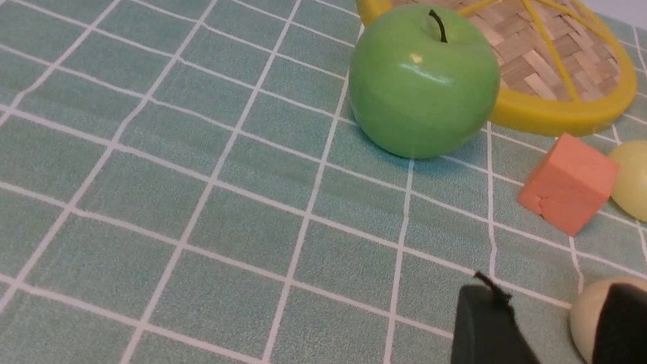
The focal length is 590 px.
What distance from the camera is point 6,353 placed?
19.9cm

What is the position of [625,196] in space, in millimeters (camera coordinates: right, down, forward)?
(177, 8, 347)

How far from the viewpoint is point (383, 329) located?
250mm

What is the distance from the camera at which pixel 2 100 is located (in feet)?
0.89

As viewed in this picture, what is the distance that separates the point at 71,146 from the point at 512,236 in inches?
8.80

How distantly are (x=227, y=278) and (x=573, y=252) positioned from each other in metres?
0.19

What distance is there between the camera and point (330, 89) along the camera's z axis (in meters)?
0.35

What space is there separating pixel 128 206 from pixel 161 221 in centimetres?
1.6

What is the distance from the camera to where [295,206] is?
28.2 cm

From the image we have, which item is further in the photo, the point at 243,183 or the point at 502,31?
the point at 502,31

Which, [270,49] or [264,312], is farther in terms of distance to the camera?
[270,49]

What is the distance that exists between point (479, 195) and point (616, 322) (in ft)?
0.72

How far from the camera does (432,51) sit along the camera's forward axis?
0.29m

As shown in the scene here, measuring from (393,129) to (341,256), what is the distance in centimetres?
7.5

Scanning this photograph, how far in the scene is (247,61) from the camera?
34.8 centimetres

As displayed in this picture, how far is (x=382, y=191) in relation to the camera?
1.005ft

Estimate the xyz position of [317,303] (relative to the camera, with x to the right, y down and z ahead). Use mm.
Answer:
(-3, 52, 248)

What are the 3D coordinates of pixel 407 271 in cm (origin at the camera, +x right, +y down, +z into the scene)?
(3.9, 4.2, 27.5)

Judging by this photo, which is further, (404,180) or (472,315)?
(404,180)

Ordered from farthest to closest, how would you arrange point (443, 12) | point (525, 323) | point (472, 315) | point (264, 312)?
point (443, 12)
point (525, 323)
point (264, 312)
point (472, 315)

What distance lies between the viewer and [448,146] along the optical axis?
1.017 ft

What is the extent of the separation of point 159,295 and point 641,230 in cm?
28.0

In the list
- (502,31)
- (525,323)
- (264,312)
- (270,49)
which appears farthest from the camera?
(502,31)
